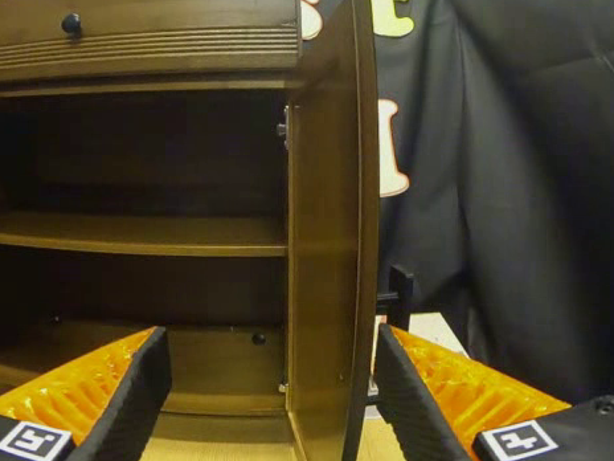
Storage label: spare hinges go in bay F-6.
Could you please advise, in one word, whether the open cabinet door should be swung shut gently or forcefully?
Gently

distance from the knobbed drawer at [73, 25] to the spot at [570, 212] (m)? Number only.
0.962

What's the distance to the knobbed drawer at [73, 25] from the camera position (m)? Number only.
0.389

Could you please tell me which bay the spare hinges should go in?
The spare hinges should go in bay F-6.

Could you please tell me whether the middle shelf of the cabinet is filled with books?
No, the middle shelf is empty.

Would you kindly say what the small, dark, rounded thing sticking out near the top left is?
It is a knob.

